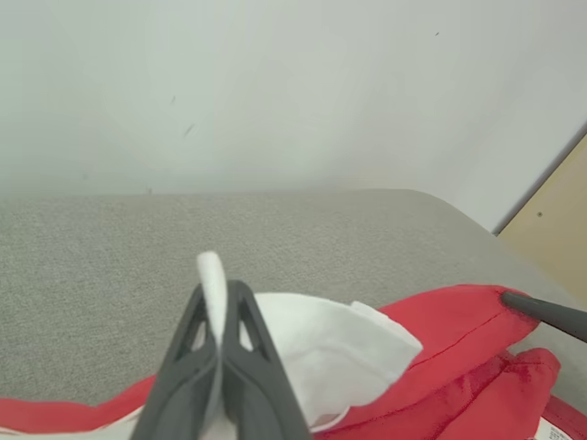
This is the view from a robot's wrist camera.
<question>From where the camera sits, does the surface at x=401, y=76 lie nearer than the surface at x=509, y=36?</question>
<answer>yes</answer>
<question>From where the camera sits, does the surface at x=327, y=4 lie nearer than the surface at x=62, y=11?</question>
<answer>no</answer>
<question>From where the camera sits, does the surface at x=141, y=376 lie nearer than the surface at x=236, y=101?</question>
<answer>yes</answer>
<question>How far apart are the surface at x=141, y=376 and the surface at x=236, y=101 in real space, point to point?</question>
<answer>0.420 meters</answer>
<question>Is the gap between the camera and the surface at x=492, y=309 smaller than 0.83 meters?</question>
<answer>yes</answer>
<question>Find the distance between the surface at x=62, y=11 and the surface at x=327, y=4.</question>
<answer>0.321 meters</answer>
